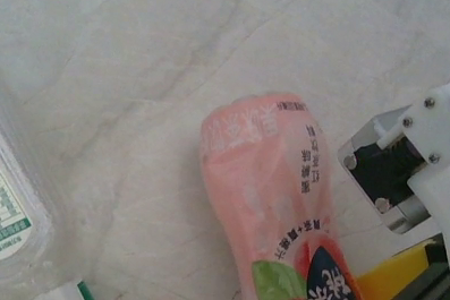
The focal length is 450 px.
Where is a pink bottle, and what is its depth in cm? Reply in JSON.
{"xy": [274, 212], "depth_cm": 21.1}
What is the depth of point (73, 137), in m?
0.252
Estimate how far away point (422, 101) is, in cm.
13.3
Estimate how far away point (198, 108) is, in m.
0.273
